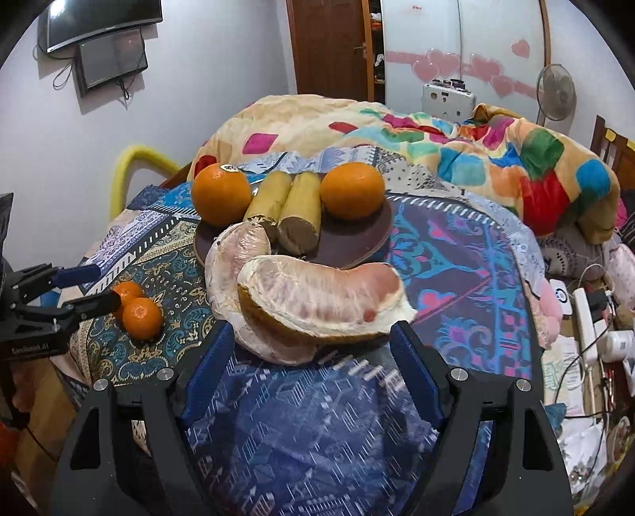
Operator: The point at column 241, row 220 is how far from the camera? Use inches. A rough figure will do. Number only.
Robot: 9
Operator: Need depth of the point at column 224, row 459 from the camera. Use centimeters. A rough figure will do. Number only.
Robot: 10
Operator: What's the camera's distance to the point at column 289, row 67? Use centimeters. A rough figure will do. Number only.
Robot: 208
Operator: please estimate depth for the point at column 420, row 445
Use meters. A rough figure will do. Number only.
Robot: 0.10
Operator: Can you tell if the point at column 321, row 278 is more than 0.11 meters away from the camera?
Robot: yes
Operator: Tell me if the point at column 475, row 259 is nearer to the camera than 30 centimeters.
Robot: yes
